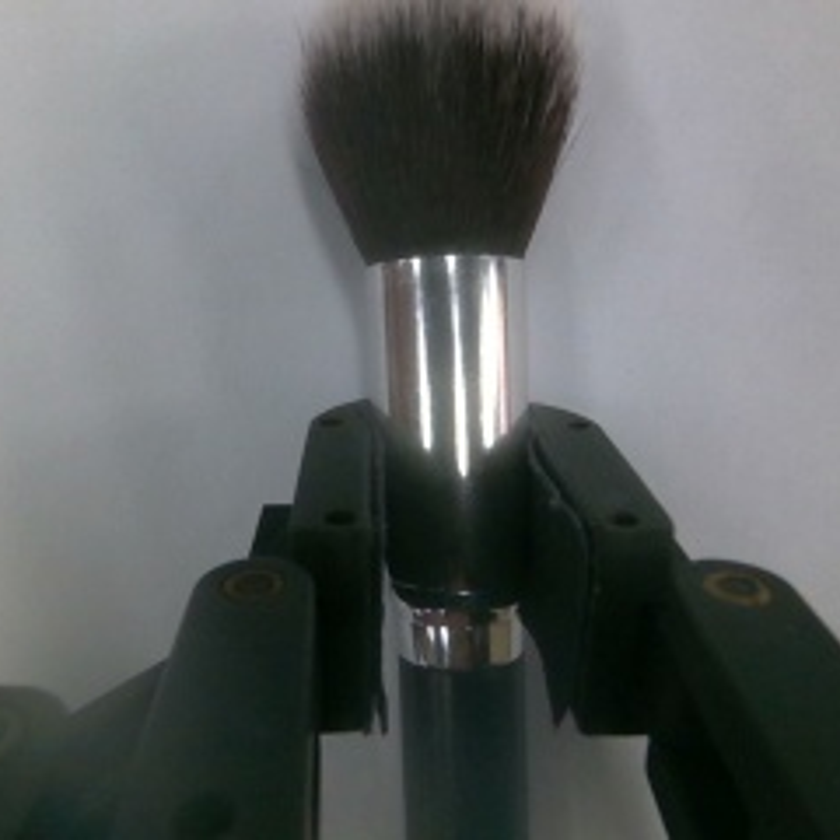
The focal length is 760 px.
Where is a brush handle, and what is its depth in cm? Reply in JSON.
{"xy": [460, 705], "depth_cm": 8.0}
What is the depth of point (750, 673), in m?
0.055
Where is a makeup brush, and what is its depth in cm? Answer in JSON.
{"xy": [439, 78], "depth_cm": 7.4}
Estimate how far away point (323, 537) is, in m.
0.067
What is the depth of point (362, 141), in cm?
7.9
